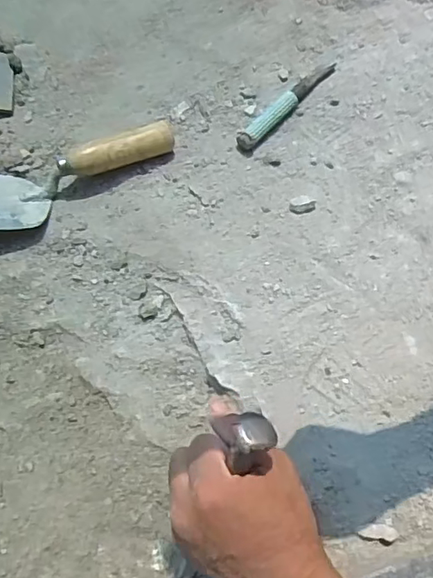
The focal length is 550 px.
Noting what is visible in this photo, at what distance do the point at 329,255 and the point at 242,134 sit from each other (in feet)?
0.556

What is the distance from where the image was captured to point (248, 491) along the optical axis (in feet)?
1.045

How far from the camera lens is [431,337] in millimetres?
525

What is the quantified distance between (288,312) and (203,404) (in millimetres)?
119

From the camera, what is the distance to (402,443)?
48.5 centimetres

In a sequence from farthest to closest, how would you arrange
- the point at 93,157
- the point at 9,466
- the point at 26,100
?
the point at 26,100, the point at 93,157, the point at 9,466

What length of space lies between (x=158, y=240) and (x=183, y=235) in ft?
0.091

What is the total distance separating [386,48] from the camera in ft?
2.186

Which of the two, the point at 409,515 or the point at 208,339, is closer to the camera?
the point at 409,515

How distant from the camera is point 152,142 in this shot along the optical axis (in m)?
0.600

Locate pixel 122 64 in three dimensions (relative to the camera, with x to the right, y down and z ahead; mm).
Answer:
(-122, -289, 689)

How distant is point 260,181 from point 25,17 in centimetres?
42.0

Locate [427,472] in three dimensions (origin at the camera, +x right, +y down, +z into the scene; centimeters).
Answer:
(17.7, 15.4, 47.4)

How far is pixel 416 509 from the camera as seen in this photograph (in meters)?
0.457

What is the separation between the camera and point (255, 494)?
318 mm

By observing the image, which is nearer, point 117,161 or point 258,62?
point 117,161

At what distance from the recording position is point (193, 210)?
586mm

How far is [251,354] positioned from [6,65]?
0.477 metres

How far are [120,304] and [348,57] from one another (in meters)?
0.410

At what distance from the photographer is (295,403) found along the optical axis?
49.1 cm

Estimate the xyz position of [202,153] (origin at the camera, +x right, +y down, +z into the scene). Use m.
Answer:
(-0.016, -0.155, 0.619)

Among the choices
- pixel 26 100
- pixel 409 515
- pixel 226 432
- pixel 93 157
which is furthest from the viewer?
pixel 26 100
